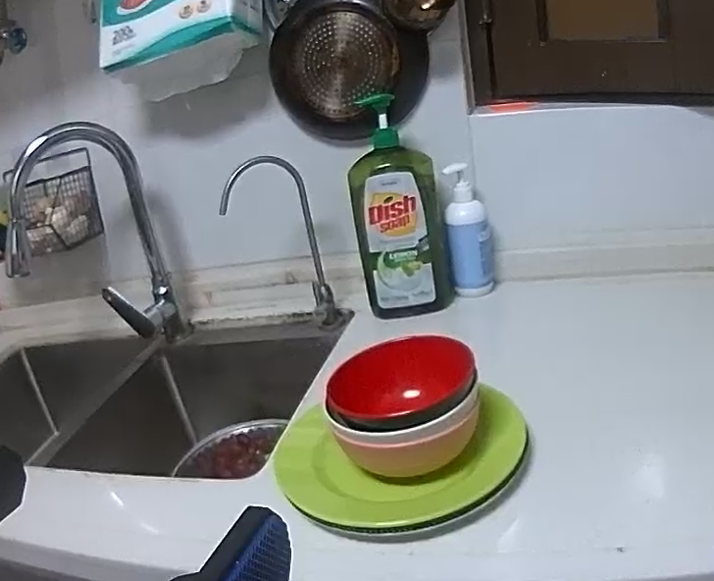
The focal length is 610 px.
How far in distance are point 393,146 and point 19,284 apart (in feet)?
2.868

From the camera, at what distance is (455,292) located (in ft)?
2.760

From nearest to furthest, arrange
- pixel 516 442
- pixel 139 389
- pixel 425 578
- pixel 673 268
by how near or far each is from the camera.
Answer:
pixel 425 578, pixel 516 442, pixel 673 268, pixel 139 389

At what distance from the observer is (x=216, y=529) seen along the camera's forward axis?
47.2 cm

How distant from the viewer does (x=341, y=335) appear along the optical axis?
32.53 inches

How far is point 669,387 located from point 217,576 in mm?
539

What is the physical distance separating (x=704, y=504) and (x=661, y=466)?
0.184 feet

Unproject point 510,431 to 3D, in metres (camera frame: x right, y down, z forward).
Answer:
(0.125, 0.116, 0.477)

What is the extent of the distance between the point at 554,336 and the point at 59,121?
0.906m

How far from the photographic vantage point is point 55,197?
3.146 ft

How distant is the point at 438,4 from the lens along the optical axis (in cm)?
71.0

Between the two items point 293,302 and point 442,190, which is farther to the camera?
point 293,302

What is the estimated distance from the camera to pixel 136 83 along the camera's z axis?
81.6 cm

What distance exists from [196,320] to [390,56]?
0.512 meters

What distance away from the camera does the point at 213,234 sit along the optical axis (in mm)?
967

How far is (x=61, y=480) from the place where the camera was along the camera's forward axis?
1.934ft

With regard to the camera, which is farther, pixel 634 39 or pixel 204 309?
pixel 204 309

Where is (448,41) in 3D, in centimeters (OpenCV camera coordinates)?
(10.9, -33.6, 76.3)

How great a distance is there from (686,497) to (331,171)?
2.142 ft

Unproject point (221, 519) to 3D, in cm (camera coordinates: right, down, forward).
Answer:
(-12.3, 18.9, 48.3)

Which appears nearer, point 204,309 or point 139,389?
point 139,389

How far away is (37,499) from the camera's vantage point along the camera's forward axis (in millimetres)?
559

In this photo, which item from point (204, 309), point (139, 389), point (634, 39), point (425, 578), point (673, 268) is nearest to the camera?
point (425, 578)
